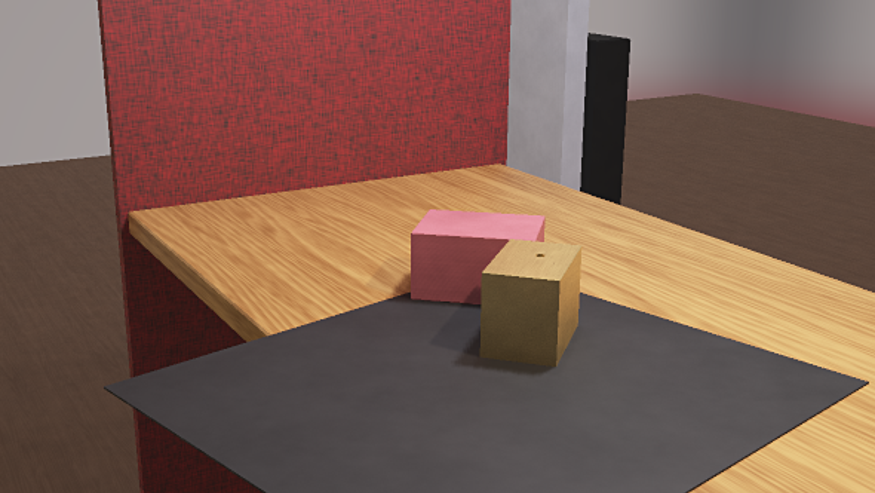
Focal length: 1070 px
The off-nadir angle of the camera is 73°.
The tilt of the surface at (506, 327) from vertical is 0°.
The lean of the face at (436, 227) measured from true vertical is 89°.
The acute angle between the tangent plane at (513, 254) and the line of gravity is 90°.
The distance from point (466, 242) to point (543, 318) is 15.1 centimeters.
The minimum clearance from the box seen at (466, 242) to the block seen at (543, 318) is 2.5 centimeters.
